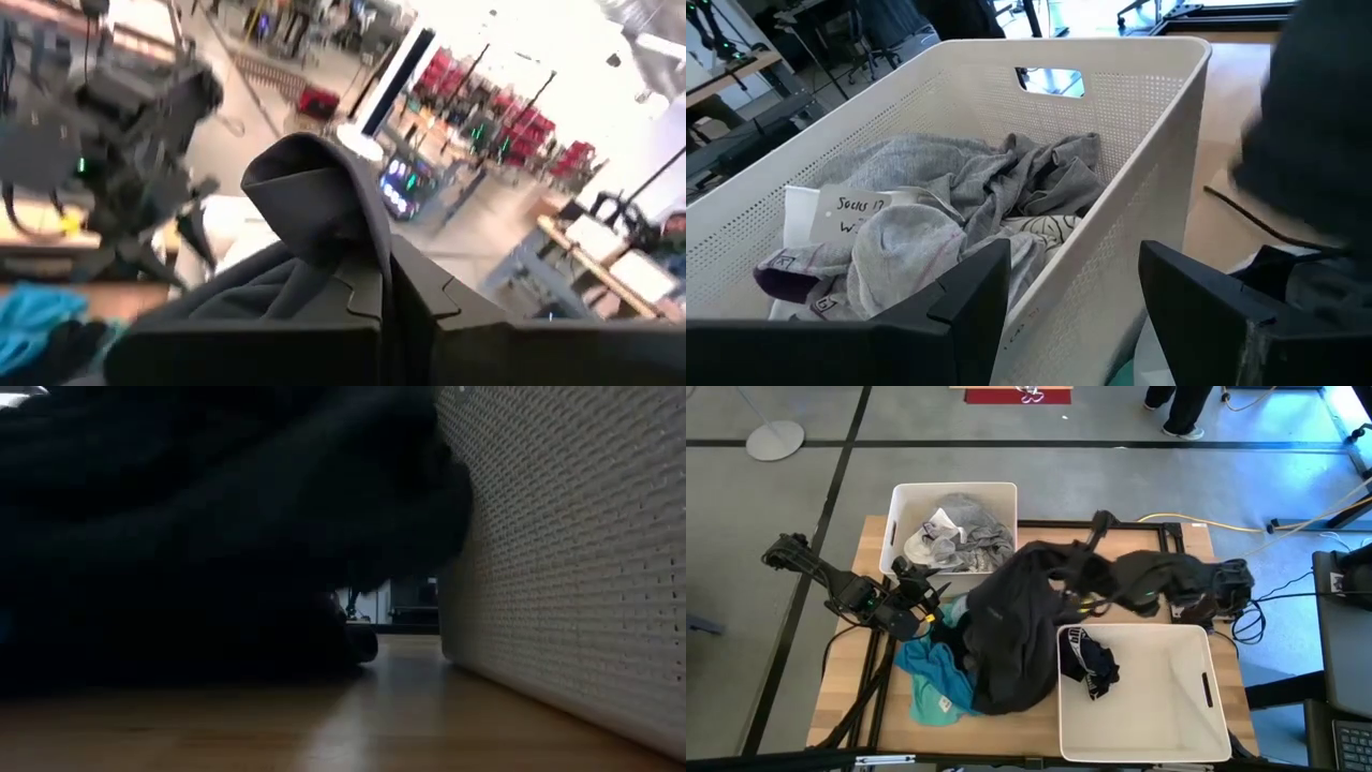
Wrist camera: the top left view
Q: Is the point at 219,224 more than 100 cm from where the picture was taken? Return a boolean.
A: false
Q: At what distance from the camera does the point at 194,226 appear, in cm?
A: 46.5 cm
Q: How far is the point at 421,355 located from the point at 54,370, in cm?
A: 53.1 cm
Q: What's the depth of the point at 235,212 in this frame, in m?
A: 0.620 m
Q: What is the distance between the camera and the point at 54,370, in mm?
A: 411 mm
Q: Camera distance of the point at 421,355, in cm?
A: 6.3 cm
